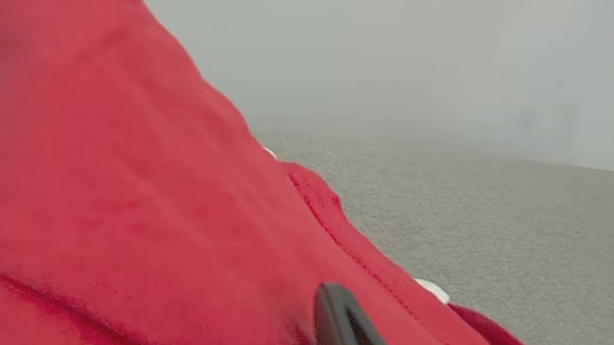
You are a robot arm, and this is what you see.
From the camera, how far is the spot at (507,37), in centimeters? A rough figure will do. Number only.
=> 69
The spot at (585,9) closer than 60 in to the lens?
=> Yes.
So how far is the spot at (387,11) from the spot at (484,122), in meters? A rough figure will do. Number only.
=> 0.24
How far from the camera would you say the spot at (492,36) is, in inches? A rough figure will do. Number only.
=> 27
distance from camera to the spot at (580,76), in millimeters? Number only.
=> 789
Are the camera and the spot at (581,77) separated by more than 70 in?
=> No.
